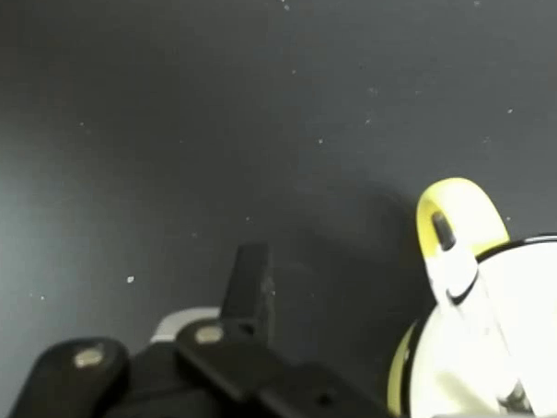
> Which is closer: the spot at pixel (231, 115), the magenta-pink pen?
No magenta-pink pen in this image
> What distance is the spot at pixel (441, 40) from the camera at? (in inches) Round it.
12
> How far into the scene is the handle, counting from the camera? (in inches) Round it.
8
